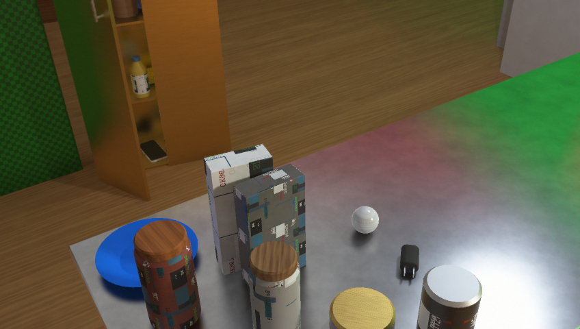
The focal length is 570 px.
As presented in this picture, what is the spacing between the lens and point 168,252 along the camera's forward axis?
0.677 meters

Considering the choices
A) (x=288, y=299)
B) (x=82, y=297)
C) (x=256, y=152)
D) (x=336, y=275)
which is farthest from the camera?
(x=82, y=297)

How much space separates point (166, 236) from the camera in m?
0.697

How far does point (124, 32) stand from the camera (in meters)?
2.164

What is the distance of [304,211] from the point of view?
2.591ft

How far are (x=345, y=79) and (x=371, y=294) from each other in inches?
87.15

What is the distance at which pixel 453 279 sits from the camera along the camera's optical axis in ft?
2.147

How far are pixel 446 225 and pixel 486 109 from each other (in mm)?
422

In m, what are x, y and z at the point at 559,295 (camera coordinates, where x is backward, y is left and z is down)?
(-0.791, -0.374, 0.182)

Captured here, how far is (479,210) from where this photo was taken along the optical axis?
95.0cm

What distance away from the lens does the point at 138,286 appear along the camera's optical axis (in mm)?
804

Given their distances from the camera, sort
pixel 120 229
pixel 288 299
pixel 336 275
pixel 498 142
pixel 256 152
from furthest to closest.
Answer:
pixel 498 142 → pixel 120 229 → pixel 336 275 → pixel 256 152 → pixel 288 299

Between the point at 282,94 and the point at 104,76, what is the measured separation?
1.075 metres

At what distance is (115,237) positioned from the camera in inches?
35.25

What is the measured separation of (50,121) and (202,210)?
136.0 cm

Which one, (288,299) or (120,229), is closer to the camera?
(288,299)

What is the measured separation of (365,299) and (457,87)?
7.272 feet

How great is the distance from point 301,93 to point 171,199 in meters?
0.957

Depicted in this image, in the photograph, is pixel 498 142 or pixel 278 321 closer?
pixel 278 321

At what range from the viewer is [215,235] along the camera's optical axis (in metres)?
0.825

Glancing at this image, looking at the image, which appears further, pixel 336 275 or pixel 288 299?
pixel 336 275

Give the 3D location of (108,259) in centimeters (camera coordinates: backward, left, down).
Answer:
(-85.8, 27.3, 14.2)

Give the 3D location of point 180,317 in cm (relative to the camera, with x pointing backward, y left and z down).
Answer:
(-73.5, 14.1, 19.6)
